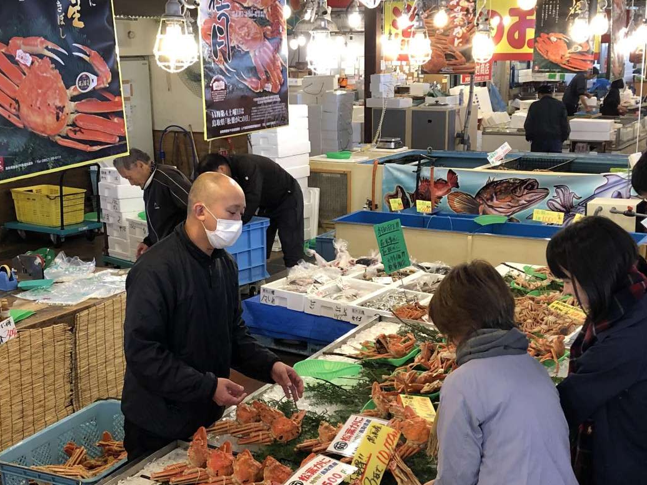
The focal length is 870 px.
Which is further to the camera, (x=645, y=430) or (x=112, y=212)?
(x=112, y=212)

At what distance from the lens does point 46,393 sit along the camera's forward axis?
17.9 ft

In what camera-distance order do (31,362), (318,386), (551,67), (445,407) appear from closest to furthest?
(445,407) → (318,386) → (31,362) → (551,67)

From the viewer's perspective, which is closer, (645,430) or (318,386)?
(645,430)

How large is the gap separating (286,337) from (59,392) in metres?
1.50

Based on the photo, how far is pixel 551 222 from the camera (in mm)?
6960

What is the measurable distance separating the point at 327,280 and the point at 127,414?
2.71m

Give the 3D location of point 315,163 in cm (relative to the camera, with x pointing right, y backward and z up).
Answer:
(-9, -996, 89)

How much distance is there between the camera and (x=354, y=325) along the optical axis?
5.35 m

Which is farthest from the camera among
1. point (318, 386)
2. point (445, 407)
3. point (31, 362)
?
point (31, 362)

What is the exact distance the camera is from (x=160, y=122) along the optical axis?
46.6ft

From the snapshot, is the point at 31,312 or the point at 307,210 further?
the point at 307,210

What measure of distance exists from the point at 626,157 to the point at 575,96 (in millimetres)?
4660

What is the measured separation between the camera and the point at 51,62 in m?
3.31

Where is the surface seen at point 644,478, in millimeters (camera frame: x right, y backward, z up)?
(968, -2570, -711)

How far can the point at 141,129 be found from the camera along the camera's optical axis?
45.7 ft

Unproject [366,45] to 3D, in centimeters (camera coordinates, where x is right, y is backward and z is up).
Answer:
(75, -1518, 339)

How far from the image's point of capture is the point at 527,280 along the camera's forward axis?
18.8 ft

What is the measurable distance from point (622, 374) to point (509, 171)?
5.20m

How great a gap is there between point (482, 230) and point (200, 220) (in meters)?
4.20

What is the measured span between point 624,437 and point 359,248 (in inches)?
204

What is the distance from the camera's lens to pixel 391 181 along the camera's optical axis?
8096mm

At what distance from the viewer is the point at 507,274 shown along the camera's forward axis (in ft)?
19.5
